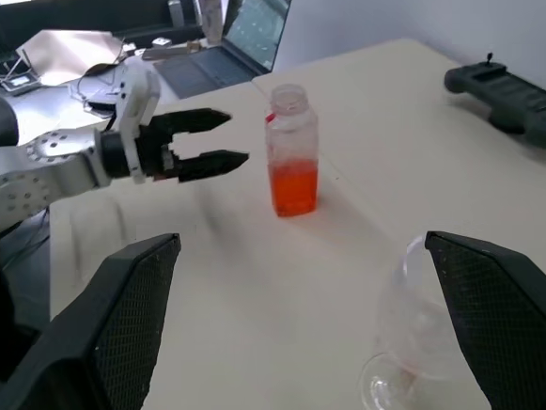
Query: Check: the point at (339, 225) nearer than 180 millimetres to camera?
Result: No
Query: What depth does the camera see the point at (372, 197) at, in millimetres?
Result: 482
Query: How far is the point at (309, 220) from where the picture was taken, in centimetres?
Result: 45.8
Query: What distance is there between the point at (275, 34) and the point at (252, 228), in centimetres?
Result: 74.6
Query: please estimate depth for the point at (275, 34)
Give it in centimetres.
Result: 101.2
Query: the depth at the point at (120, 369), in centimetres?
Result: 6.4
